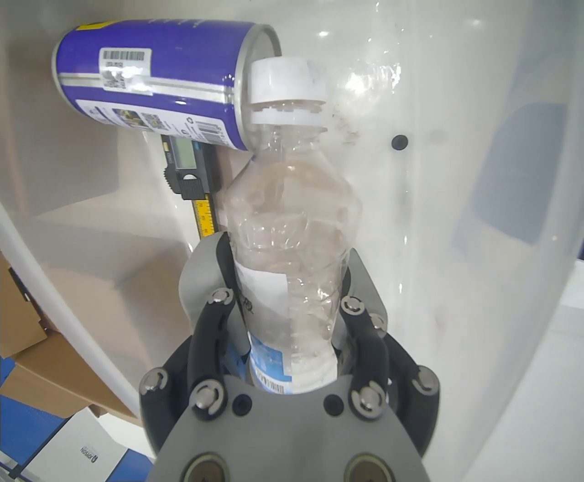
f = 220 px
Tell me the distance from the viewpoint to the point at x=504, y=285. Report lengths in cm. No need to be exact. Answer: 14 cm
Farther one, the blue can at x=150, y=76 or the point at x=427, y=353? Answer: The point at x=427, y=353
What is the true 3D distance from the blue can at x=150, y=76 to the white cap at x=287, y=81? Report lengths in cm. No need to be exact. Answer: 5 cm
Is the white cap at x=287, y=81 out past 3.3 cm from the camera? (Y/N) Answer: Y
distance from camera to the point at x=201, y=249? Report lengths in cm. No need to be exact. Answer: 11 cm
